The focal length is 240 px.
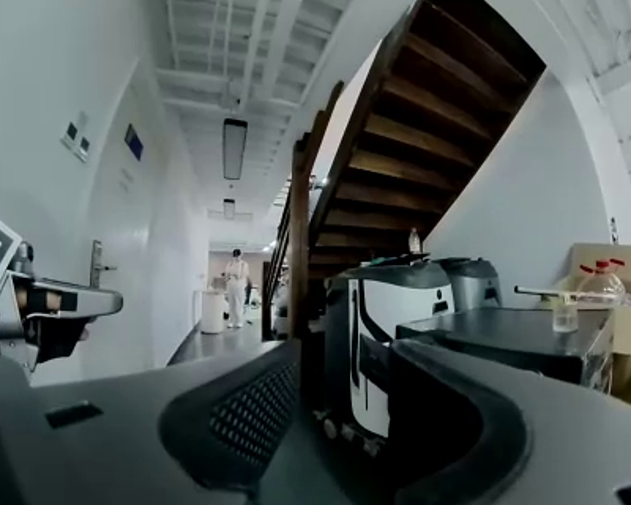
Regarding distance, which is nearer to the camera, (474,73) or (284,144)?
(474,73)

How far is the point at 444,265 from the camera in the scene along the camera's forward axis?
5.081 ft

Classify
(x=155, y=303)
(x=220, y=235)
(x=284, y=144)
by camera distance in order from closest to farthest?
(x=155, y=303) → (x=284, y=144) → (x=220, y=235)

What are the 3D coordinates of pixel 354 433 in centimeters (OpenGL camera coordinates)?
(18.8, -100.7, -116.2)

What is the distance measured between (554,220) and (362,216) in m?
1.518

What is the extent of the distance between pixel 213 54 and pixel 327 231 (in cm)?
168.5

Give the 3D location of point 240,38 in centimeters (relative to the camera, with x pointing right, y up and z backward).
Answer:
(-56.5, 144.8, -124.8)

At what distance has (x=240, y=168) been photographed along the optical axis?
2541 millimetres

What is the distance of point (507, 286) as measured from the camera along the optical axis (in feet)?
5.084

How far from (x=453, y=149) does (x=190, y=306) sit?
404.9 centimetres

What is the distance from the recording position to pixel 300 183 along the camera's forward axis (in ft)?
6.974

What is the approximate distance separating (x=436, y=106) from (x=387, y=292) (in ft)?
4.121

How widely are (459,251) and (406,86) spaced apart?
4.950 ft

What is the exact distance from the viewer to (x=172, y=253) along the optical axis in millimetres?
2548

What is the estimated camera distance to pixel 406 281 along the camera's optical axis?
3.381 feet

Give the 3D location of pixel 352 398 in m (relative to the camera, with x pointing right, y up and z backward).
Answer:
(0.178, -0.769, -1.155)

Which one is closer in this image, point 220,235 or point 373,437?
point 373,437

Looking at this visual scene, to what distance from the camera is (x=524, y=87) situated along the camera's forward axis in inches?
45.15

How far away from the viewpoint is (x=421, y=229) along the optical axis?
7.326 ft

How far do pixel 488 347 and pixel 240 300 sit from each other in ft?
14.469

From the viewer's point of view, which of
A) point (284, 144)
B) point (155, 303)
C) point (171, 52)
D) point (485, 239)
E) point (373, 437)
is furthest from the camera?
point (284, 144)

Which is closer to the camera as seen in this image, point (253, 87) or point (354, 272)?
point (354, 272)

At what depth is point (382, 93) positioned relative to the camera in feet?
3.857
